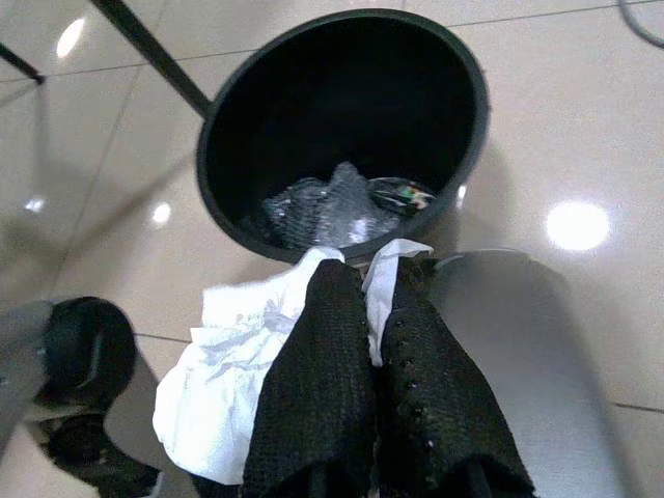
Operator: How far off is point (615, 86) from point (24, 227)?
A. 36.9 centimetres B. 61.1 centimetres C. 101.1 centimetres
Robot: C
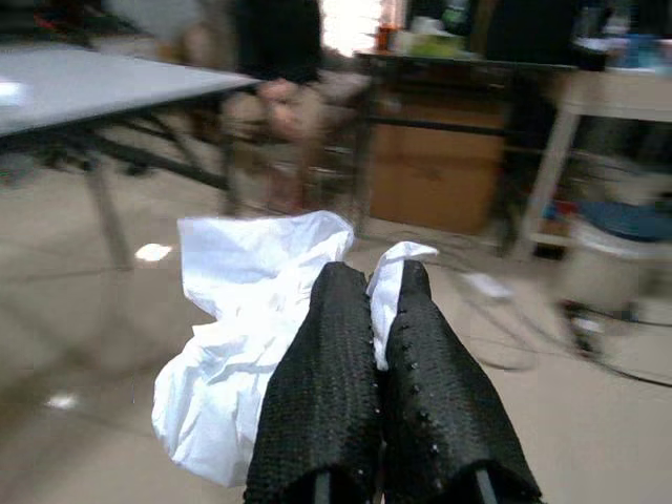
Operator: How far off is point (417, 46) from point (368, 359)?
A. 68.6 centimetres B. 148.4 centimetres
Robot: B
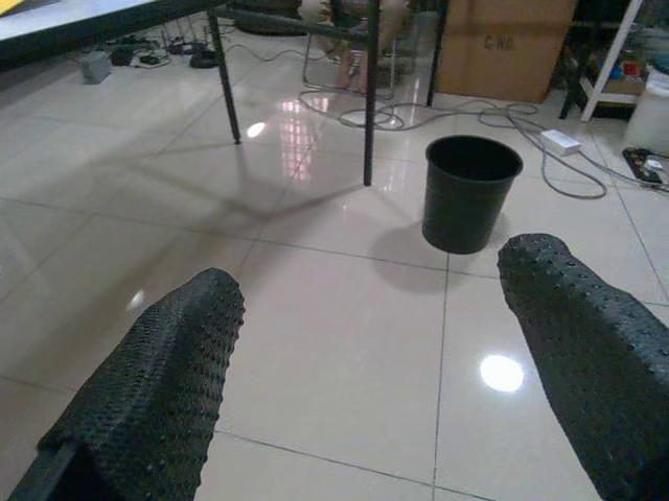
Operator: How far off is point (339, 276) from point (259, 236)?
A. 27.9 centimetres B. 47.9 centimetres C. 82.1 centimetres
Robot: A
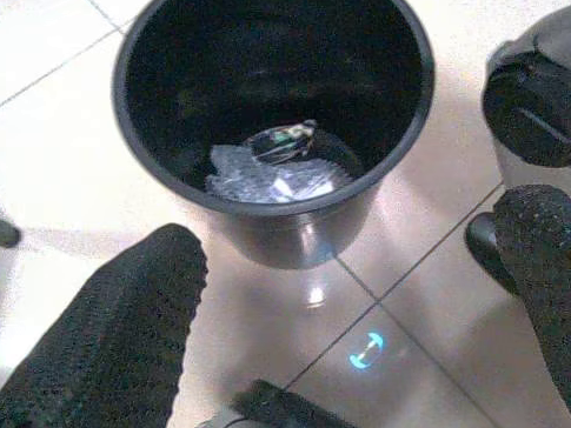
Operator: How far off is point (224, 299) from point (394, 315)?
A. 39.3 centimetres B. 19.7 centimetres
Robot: B
